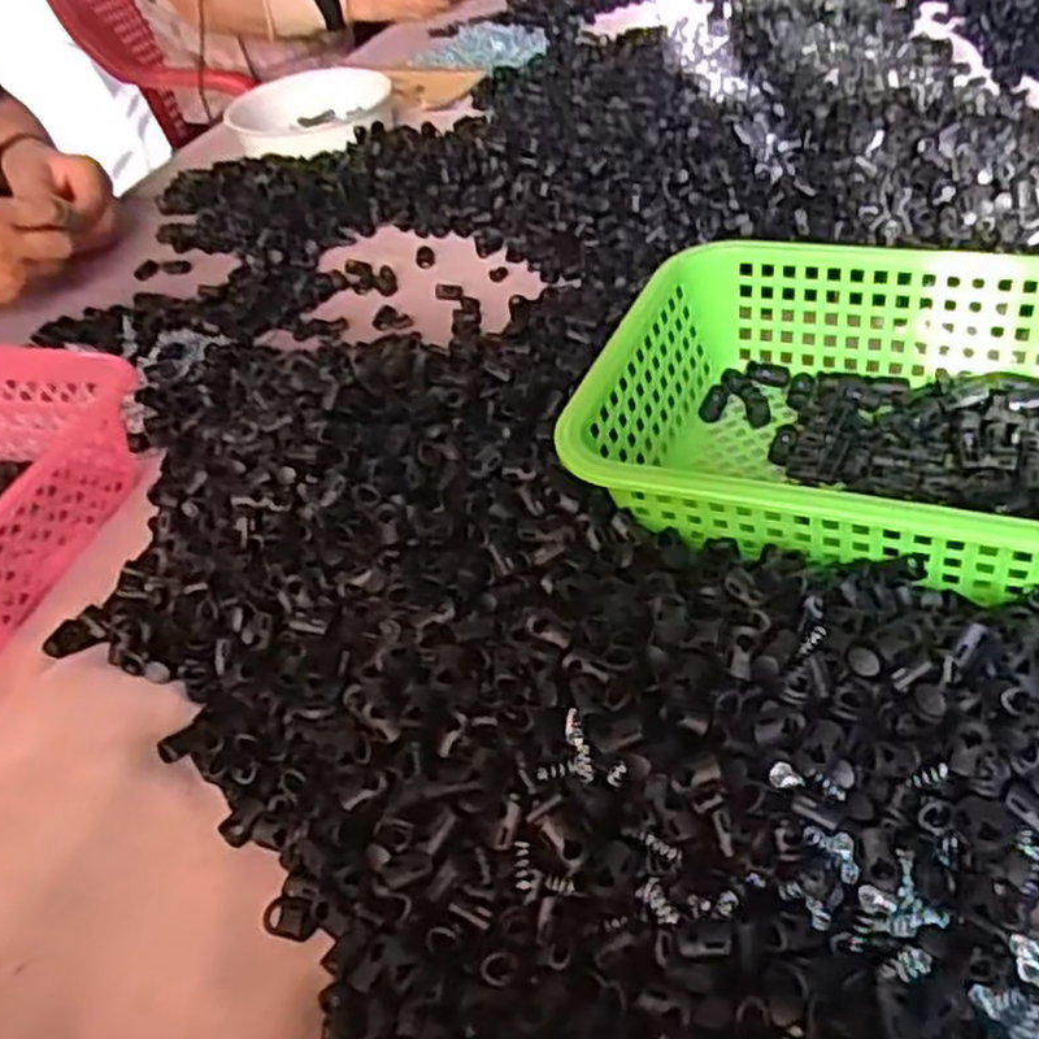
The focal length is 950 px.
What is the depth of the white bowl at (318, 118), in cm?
92.9
